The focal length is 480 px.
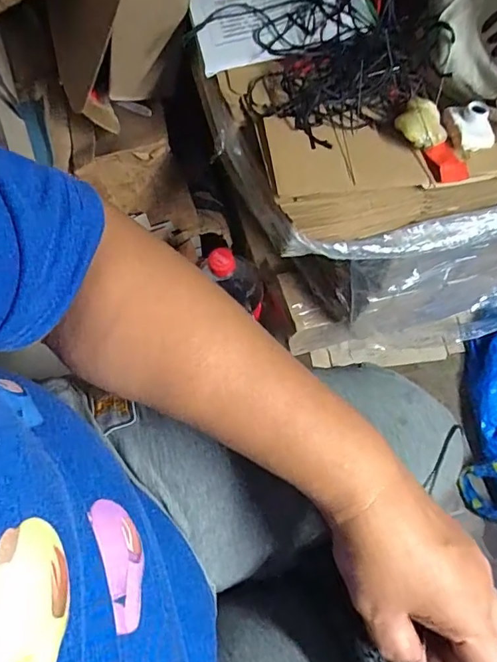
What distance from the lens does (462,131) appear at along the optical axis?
1.295 feet

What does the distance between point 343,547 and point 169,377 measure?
0.128 m

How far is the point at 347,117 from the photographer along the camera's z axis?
412 millimetres

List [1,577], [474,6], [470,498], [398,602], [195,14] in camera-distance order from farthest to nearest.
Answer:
[470,498] → [195,14] → [474,6] → [398,602] → [1,577]

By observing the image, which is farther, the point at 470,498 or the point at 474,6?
the point at 470,498

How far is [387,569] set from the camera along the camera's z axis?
0.811 feet

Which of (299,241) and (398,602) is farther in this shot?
(299,241)

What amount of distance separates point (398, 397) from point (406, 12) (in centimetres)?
32.3

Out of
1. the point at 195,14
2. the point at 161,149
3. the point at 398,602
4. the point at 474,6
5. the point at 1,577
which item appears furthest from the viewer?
the point at 161,149

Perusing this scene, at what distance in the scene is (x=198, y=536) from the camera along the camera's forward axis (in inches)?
12.60

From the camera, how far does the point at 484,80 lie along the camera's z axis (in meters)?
0.385

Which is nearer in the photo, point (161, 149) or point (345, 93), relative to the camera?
point (345, 93)

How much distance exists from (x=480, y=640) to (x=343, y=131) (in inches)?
14.35

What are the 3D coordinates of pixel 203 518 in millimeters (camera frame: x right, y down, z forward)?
(-30, 123, 321)

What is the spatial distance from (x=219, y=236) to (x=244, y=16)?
10.87 inches

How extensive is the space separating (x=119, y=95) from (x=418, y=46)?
312 mm

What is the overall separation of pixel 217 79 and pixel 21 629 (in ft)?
1.398

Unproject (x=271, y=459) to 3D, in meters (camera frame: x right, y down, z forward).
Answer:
(0.012, 0.067, 0.253)

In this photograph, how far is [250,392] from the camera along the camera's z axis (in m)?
0.242

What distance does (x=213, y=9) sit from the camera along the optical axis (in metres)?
0.440

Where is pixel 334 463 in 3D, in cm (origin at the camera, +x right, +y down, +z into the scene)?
(4.3, 6.7, 24.6)

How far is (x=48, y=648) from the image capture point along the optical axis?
0.472 feet

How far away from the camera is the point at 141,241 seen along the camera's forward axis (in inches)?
9.64
